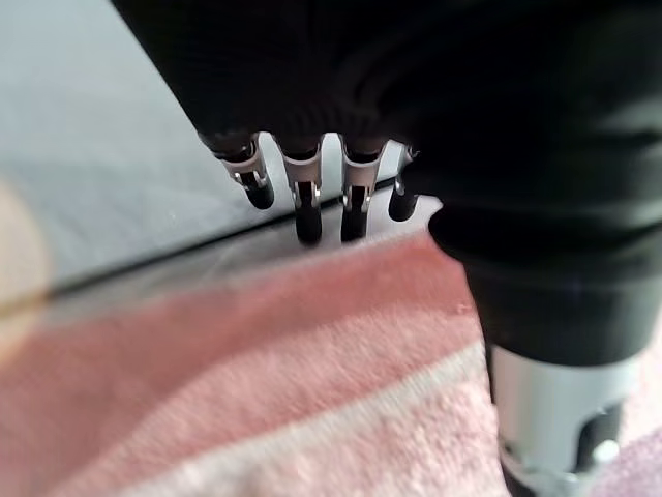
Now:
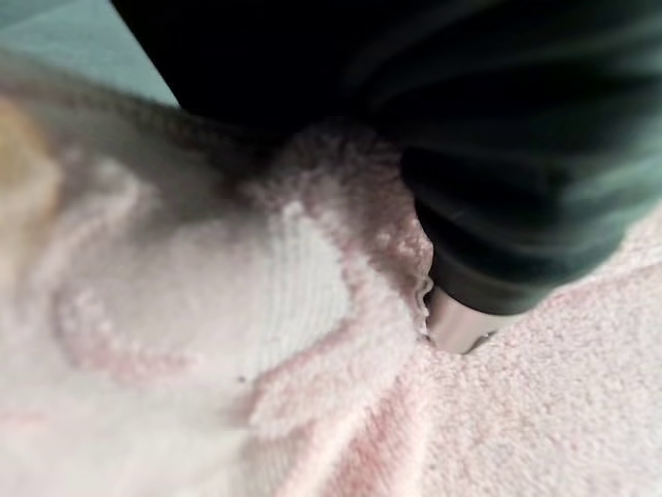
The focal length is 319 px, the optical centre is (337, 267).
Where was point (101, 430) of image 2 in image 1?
out of view
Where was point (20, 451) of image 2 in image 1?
out of view
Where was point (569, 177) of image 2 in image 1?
on the gripper
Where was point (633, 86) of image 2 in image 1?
on the gripper
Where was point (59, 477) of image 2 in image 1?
out of view
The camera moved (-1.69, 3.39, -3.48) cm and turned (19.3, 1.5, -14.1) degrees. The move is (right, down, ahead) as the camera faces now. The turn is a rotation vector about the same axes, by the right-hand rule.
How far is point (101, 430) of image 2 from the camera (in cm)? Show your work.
In image 1: out of view, so can't triangulate
Depth ≈ 10.4 cm
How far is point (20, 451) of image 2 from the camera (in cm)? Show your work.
In image 1: out of view, so can't triangulate
Depth ≈ 9.6 cm
